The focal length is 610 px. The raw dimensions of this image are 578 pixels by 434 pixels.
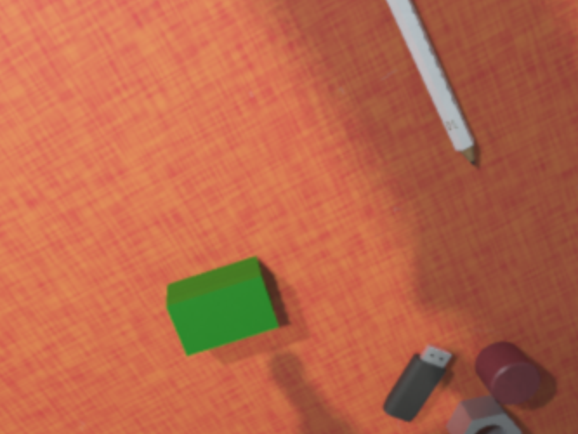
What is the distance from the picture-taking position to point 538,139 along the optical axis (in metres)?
0.31

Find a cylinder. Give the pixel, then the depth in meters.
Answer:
[507, 372], 0.331 meters

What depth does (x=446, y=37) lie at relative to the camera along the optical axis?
285 millimetres

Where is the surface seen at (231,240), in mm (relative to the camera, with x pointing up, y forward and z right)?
(-12, 305, -29)

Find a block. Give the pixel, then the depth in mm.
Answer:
[221, 306], 291 mm

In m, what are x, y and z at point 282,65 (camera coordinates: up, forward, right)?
(0.068, 0.278, -0.004)

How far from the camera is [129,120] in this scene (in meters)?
0.28

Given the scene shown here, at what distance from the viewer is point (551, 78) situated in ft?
0.98

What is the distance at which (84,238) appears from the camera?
0.962ft

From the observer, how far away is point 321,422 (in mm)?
354

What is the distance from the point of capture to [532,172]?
31.6 cm

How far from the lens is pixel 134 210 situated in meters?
0.29

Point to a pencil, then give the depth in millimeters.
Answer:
[401, 6], 268 millimeters

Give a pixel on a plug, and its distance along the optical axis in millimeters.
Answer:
(417, 382), 340 millimeters
